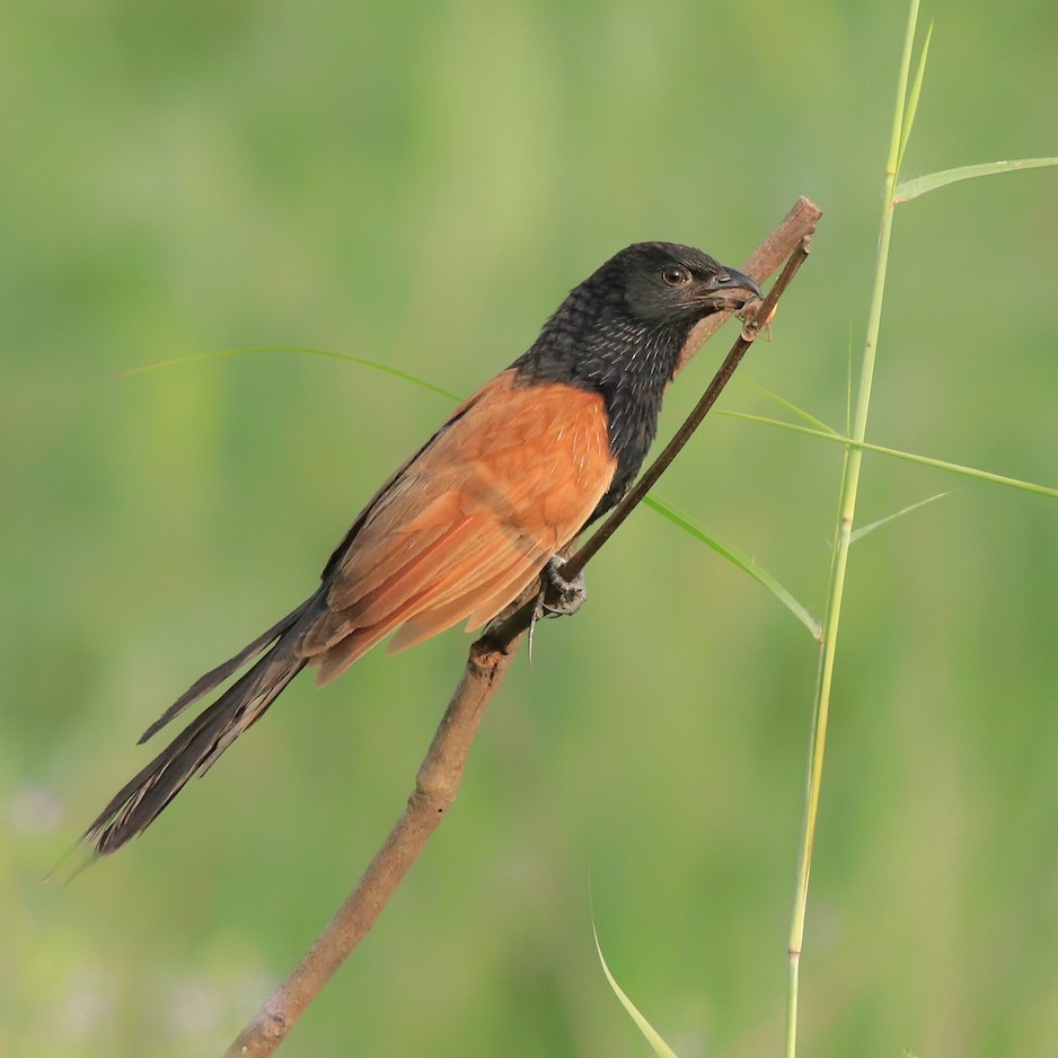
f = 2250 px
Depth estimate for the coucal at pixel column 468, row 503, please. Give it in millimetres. Its depth is about 861 millimetres.
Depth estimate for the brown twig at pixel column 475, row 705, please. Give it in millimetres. Its depth is about 706 millimetres.
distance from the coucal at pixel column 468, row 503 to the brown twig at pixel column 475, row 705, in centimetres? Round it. Roughly 17 centimetres in a straight line.
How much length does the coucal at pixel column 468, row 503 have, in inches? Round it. Best guess, 13 inches.
